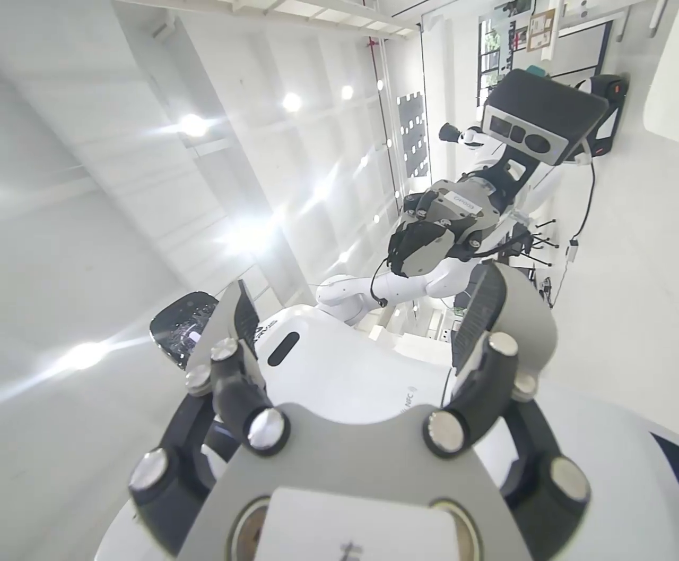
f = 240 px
> Point x=344, y=81 nearer to the lens than point x=358, y=408?
no
> Point x=633, y=292 and point x=252, y=152: distance? I need it in meters.
4.27m
> What's the camera depth reading for point x=252, y=152? I need it in meters.
3.48m
> Range to point x=633, y=292? I need it in meters.
1.48m
> Would you say point x=146, y=236 sits under 2m away from the camera?
no
> depth check: point x=115, y=379 vs point x=426, y=169, which is farther
point x=426, y=169
